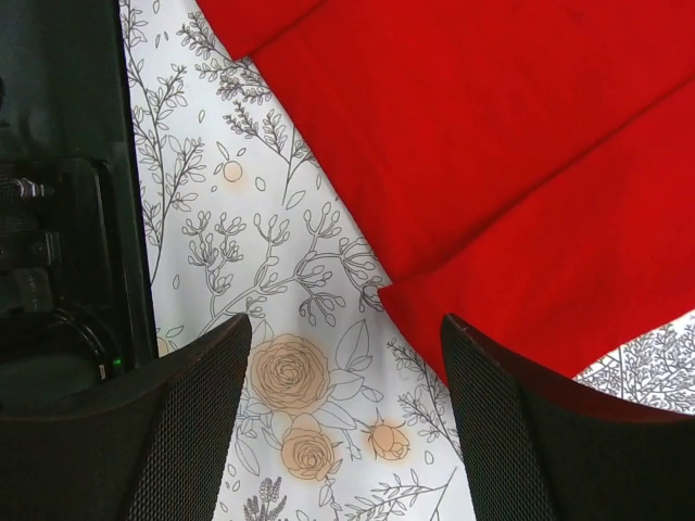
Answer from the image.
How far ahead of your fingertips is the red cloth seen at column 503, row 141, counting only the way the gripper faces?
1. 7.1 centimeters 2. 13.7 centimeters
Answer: 1
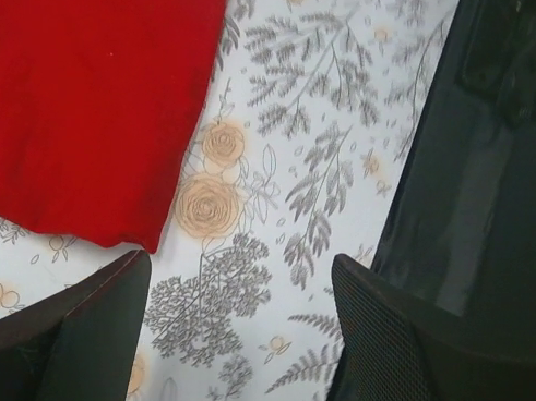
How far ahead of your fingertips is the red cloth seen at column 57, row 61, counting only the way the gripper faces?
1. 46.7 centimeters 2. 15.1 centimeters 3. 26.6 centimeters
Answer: 2
